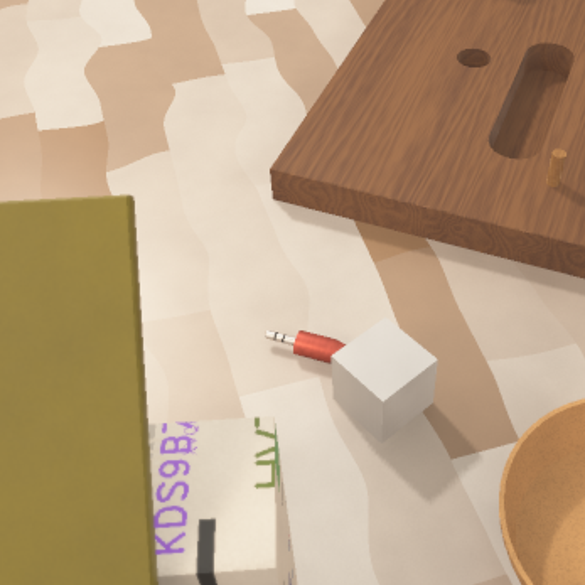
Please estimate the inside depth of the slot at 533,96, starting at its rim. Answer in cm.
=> 1.7
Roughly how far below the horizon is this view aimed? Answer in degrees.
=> 48
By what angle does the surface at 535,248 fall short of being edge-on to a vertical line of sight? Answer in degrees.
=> 0
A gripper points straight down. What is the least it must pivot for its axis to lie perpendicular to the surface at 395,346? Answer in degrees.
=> 0
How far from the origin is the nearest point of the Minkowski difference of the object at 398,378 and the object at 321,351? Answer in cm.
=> 0.7
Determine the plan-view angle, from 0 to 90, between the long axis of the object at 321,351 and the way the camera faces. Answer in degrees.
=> 65
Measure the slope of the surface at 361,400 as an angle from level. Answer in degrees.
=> 90
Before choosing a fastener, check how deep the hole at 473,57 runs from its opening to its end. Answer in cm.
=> 1.1
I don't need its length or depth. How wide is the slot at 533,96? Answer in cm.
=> 2.6
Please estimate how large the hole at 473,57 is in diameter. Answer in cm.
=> 1.8
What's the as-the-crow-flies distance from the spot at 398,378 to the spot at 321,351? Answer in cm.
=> 4.4
